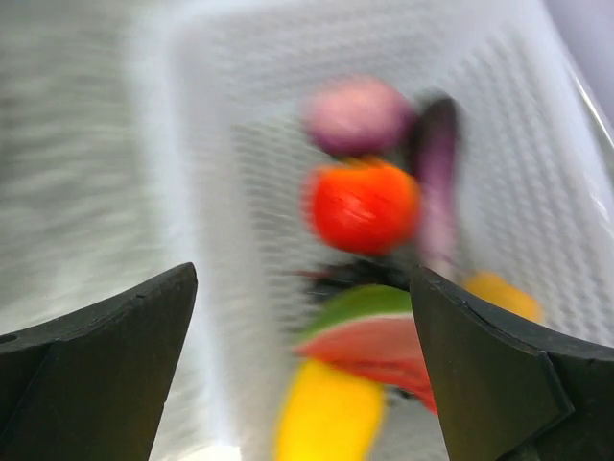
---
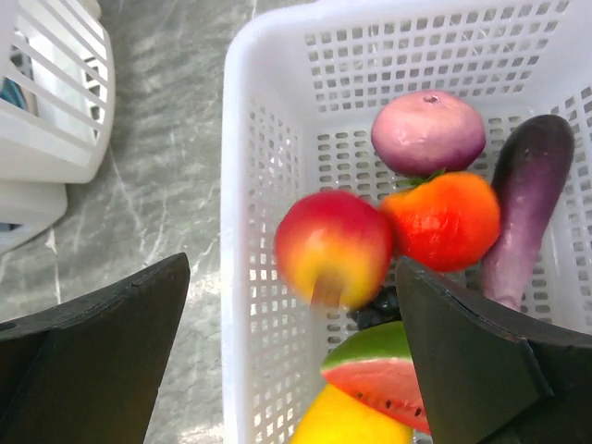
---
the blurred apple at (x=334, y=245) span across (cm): 7
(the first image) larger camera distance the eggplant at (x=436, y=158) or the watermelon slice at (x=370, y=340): eggplant
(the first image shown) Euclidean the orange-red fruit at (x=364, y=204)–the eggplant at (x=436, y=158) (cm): 7
